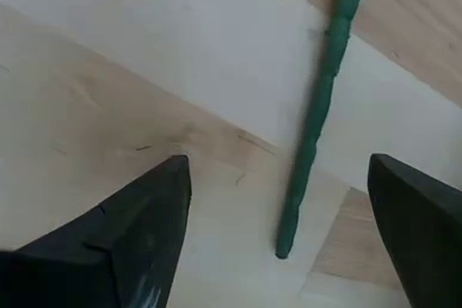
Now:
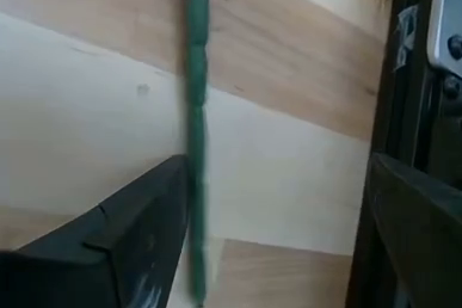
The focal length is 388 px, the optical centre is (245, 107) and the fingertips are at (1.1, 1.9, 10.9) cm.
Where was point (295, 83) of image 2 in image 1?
[447, 61]
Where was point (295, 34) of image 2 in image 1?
[458, 14]
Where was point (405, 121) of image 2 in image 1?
out of view
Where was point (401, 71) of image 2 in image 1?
out of view
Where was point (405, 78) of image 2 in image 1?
out of view
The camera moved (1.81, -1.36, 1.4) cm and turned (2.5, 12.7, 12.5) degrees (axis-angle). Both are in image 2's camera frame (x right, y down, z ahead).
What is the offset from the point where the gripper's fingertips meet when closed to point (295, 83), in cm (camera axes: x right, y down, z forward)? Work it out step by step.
In image 1: (447, 61)
Lens distortion: small
Corrected for the turn = (447, 61) rotated by (-2.5, -12.7, -12.5) degrees = (336, 51)
Parallax in x = 336 - 295 = 41 px
Pixels from centre = 336 - 245 = 91 px
Depth = (focal length * move right - pixels from centre * move ahead) / parallax = (388 * 1.81 - 91 * 1.4) / 41 = (702.28 - 127.4) / 41 = 574.88 / 41 = 14.0 cm
Right of the camera = (x - centre x) * depth / focal length = (295 - 245) * 14.0 / 388 = 1.8 cm
Down from the camera = (y - centre y) * depth / focal length = (83 - 107) * 14.0 / 388 = -0.9 cm
Offset = (right, down, depth) - fingertips = (1.8, -0.9, 14.0) - (1.1, 1.9, 10.9) = (0.7, -2.8, 3.1) cm
Between the fingers? no
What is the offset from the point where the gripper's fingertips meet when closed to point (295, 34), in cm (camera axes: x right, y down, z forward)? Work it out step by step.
In image 1: (458, 14)
Lens distortion: small
Corrected for the turn = (458, 14) rotated by (-2.5, -12.7, -12.5) degrees = (335, 8)
Parallax in x = 335 - 295 = 40 px
Pixels from centre = 335 - 245 = 90 px
Depth = (focal length * move right - pixels from centre * move ahead) / parallax = (388 * 1.81 - 90 * 1.4) / 40 = (702.28 - 126) / 40 = 576.28 / 40 = 14.4 cm
Right of the camera = (x - centre x) * depth / focal length = (295 - 245) * 14.4 / 388 = 1.9 cm
Down from the camera = (y - centre y) * depth / focal length = (34 - 107) * 14.4 / 388 = -2.7 cm
Offset = (right, down, depth) - fingertips = (1.9, -2.7, 14.4) - (1.1, 1.9, 10.9) = (0.8, -4.6, 3.5) cm
Between the fingers? no
